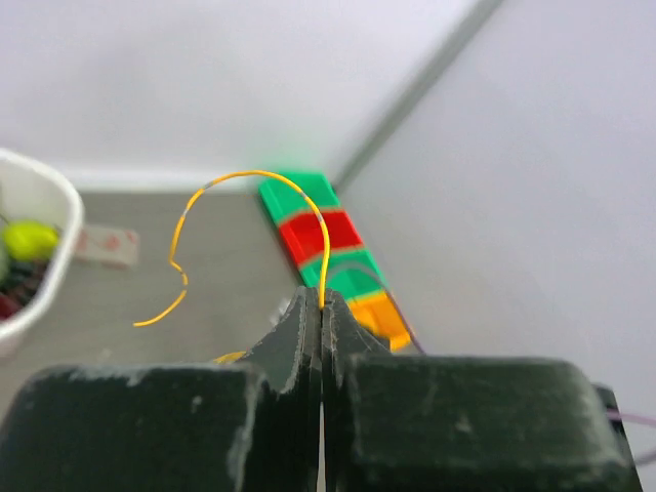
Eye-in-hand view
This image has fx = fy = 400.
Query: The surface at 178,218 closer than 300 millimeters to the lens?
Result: No.
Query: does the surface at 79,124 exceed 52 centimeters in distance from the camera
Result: Yes.
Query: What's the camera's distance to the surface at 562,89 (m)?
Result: 0.768 meters.
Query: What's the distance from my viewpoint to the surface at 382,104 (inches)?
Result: 40.1 inches.
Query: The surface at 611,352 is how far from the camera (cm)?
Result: 74.3 centimeters.
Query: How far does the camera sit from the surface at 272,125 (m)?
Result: 0.899 meters.
